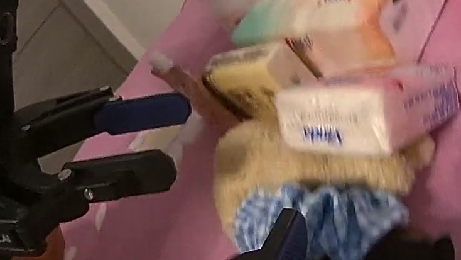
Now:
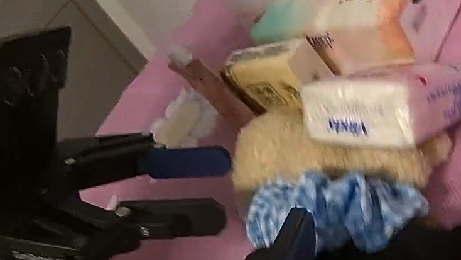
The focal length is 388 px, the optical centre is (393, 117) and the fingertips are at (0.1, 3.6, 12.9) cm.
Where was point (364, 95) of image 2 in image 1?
[338, 102]
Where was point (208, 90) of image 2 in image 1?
[191, 95]
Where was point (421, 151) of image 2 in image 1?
[404, 156]
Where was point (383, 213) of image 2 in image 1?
[360, 227]
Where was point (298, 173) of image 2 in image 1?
[277, 183]
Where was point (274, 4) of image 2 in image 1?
[255, 5]
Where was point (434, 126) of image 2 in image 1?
[414, 132]
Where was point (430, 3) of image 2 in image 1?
[411, 2]
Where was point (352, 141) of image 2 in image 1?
[328, 150]
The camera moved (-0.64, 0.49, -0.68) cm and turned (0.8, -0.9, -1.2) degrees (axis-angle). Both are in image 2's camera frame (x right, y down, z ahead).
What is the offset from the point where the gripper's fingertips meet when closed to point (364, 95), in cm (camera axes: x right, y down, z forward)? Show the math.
Same point in image 1: (338, 102)
Lens distortion: small
Corrected for the turn = (338, 102) rotated by (-0.8, 0.9, 1.2) degrees = (344, 106)
Parallax in x = 344 - 364 = -20 px
Pixels from centre = 344 - 393 = -49 px
Depth = (focal length * move right - pixels from centre * move ahead) / parallax = (388 * (-0.64) - (-49) * (-0.68)) / (-20) = (-248.32 - 33.32) / (-20) = -281.64 / (-20) = 14.1 cm
Right of the camera = (x - centre x) * depth / focal length = (364 - 393) * 14.1 / 388 = -1.1 cm
Down from the camera = (y - centre y) * depth / focal length = (95 - 117) * 14.1 / 388 = -0.8 cm
From the fingertips = (right, down, depth) - fingertips = (-1.1, -0.8, 14.1) - (0.1, 3.6, 12.9) = (-1.2, -4.4, 1.2) cm
Between the fingers? no
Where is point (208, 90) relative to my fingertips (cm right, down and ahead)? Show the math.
Same point in image 1: (191, 95)
Lens distortion: too large to triangulate
Estimated depth: about 26.9 cm
Right of the camera: about -14.0 cm
Down from the camera: about -2.1 cm
From the fingertips = (right, down, depth) - fingertips = (-14.0, -2.1, 26.9) - (0.1, 3.6, 12.9) = (-14.1, -5.7, 14.0) cm
Between the fingers? no
